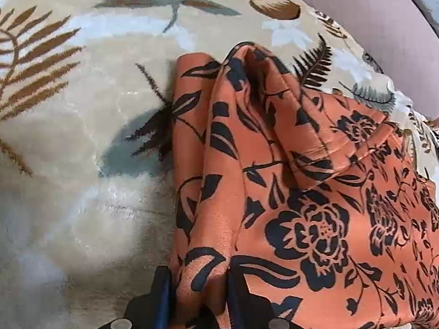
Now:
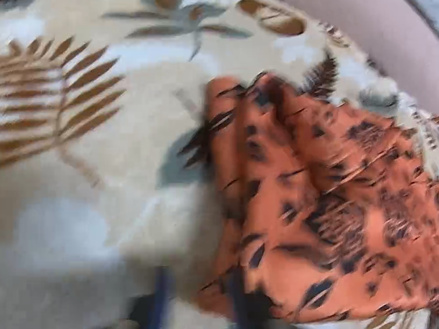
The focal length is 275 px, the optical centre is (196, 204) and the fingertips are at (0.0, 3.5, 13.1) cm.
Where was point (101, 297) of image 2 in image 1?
[22, 304]
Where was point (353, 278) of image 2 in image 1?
[330, 293]
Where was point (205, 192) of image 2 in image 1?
[156, 187]
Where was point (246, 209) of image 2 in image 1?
[202, 207]
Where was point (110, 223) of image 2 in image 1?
[35, 218]
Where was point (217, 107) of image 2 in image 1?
[185, 86]
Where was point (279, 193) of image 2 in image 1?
[245, 189]
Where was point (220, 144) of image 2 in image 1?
[182, 129]
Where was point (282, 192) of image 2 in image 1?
[250, 188]
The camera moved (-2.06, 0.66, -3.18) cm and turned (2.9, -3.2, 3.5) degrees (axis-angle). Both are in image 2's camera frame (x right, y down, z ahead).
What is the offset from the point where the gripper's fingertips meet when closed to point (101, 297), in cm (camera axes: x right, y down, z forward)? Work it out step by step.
Match in image 1: (22, 304)
Lens distortion: too large to triangulate
Estimated depth: about 13.6 cm
Right of the camera: about -5.1 cm
Down from the camera: about 5.0 cm
From the fingertips = (right, down, depth) - fingertips = (-5.1, 5.0, 13.6) - (0.0, 3.5, 13.1) = (-5.1, 1.5, 0.5) cm
Between the fingers? no
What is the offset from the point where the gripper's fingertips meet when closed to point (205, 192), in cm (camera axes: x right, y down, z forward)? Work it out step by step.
Match in image 1: (156, 187)
Lens distortion: small
Without the rotation = (156, 187) rotated by (-2.9, 3.2, -3.5) degrees = (171, 203)
Parallax in x = 171 - 205 = -34 px
Pixels from centre = 171 - 196 = -25 px
Depth = (focal length * move right - pixels from centre * move ahead) / parallax = (275 * (-2.06) - (-25) * (-3.18)) / (-34) = (-566.5 - 79.5) / (-34) = -646 / (-34) = 19.0 cm
Right of the camera = (x - centre x) * depth / focal length = (205 - 196) * 19.0 / 275 = 0.6 cm
Down from the camera = (y - centre y) * depth / focal length = (192 - 204) * 19.0 / 275 = -0.8 cm
From the fingertips = (right, down, depth) - fingertips = (0.6, -0.8, 19.0) - (0.0, 3.5, 13.1) = (0.6, -4.3, 5.9) cm
Between the fingers? no
